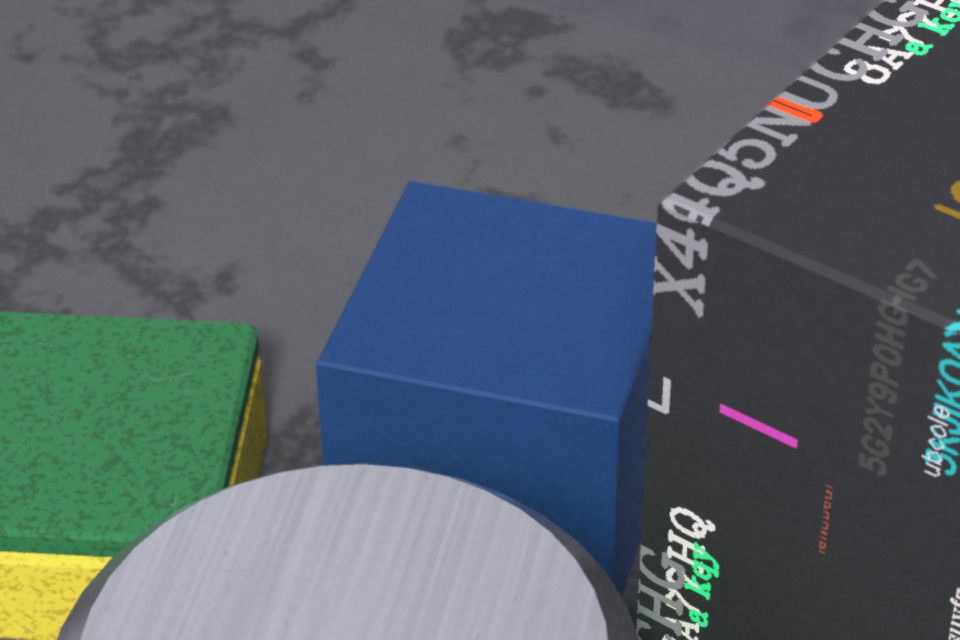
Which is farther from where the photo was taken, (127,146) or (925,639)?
(127,146)

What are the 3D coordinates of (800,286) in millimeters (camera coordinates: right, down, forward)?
(35, -4, 262)

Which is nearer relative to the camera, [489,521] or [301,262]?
[489,521]

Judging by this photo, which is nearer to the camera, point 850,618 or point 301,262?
point 850,618

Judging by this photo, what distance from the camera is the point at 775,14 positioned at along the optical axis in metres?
2.223

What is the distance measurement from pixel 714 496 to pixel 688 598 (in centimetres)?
2.0

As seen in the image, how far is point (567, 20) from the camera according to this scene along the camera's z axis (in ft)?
1.883

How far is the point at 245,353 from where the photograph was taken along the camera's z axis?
0.442 m

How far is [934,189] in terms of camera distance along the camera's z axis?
0.269 m

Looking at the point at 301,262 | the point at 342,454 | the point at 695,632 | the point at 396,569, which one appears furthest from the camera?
the point at 301,262

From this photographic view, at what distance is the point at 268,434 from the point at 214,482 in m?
0.051

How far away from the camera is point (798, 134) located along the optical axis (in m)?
0.277

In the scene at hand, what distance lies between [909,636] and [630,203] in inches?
9.71

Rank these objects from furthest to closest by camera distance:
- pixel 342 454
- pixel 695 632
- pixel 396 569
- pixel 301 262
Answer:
pixel 301 262, pixel 342 454, pixel 695 632, pixel 396 569

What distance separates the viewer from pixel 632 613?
432 mm

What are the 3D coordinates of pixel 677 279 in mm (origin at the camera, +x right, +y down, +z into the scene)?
(22, -5, 274)

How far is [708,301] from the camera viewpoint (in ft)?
0.895

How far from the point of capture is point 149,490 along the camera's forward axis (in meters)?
0.415

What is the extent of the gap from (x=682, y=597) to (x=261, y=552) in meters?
0.059

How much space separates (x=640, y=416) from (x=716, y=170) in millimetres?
148

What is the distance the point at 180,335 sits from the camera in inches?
17.55

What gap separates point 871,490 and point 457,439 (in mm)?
142

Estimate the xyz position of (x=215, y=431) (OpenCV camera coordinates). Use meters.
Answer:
(-0.046, 0.020, 0.426)
